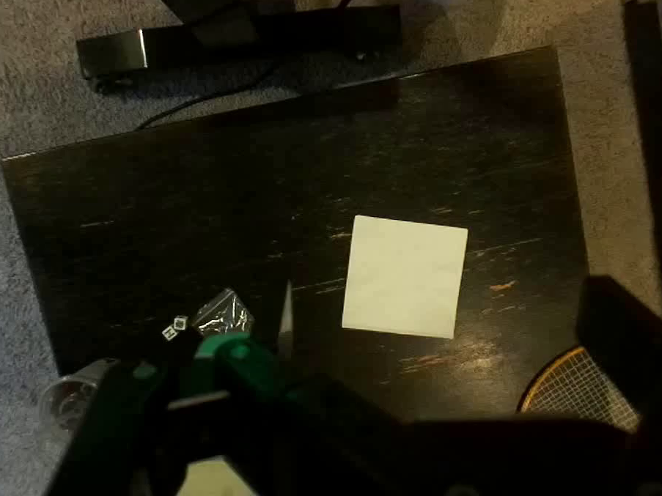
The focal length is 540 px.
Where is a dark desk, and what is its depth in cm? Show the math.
Pixel: (215, 203)
Edges: (45, 328), (581, 219)
Apparent size = √((581 - 45)² + (328 - 219)²) = 547 px
Physical size ≈ 80.6 cm
Distance from the camera = focal length × physical size / apparent size = 540 × 80.6 / 547 = 79.6 cm
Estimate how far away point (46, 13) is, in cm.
113.9
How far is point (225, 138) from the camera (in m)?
0.773
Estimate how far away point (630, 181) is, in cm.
125.6
